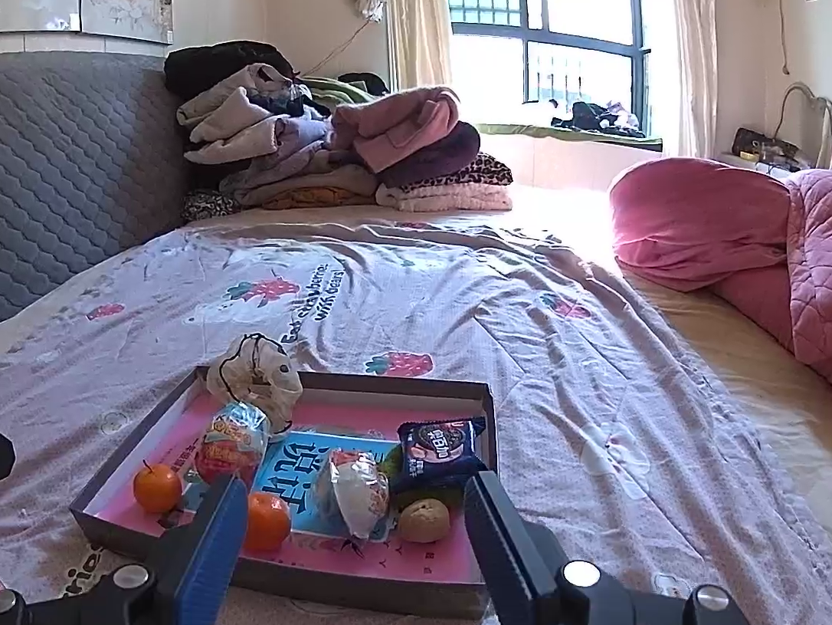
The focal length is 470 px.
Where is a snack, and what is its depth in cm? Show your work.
Pixel: (238, 432)
Edges: (203, 433), (263, 457)
Apparent size = √((263 − 203)² + (457 − 433)²) = 65 px
Actual size ≈ 5.0 cm
Distance from the camera = focal length × actual size ÷ apparent size = 470 × 5.0 ÷ 65 = 36.2 cm
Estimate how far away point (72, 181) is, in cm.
91.5
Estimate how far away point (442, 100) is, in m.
1.128
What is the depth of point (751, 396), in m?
0.416
